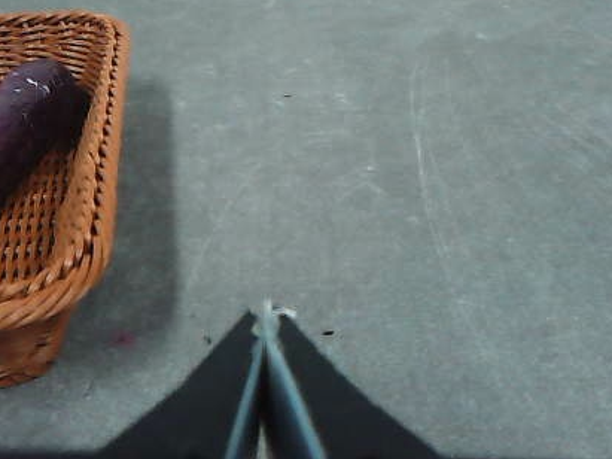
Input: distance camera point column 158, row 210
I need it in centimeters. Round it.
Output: approx. 35 cm
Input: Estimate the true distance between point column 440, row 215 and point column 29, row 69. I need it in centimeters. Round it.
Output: approx. 25 cm
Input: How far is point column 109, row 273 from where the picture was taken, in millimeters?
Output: approx. 310 mm
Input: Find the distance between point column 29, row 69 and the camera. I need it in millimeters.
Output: approx. 384 mm
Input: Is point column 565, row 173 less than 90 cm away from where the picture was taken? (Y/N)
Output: Y
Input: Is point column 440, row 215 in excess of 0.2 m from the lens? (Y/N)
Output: Y
